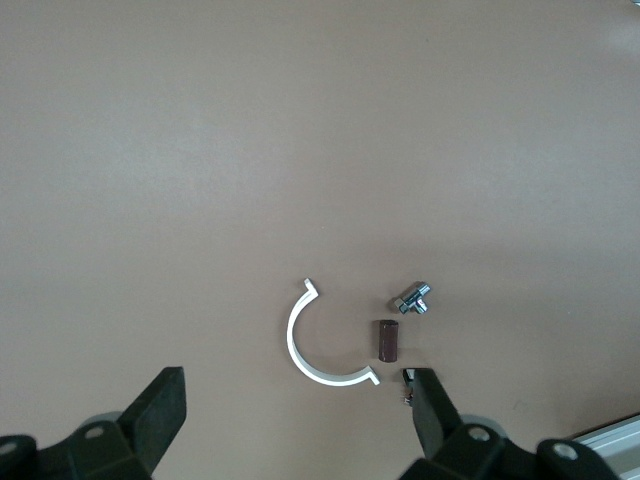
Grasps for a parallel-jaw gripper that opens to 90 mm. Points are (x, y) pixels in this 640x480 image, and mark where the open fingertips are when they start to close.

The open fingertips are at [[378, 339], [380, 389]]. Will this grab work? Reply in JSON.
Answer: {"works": false, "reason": "finger_hits_object"}

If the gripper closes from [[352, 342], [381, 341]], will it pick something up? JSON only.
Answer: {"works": false, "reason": "finger_hits_object"}

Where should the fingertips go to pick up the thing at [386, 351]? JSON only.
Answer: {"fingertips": [[372, 338], [401, 339]]}

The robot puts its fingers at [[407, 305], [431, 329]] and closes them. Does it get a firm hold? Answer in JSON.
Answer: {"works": false, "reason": "finger_hits_object"}

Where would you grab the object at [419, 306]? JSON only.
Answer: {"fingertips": [[405, 276], [426, 321]]}

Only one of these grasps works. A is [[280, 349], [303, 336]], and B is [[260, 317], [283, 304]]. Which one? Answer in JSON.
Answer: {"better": "A", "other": "misses"}

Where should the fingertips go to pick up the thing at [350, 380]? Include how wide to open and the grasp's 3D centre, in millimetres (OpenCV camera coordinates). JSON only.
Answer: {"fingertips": [[291, 364], [308, 353]], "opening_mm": 32, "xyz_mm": [-36, 182, 615]}

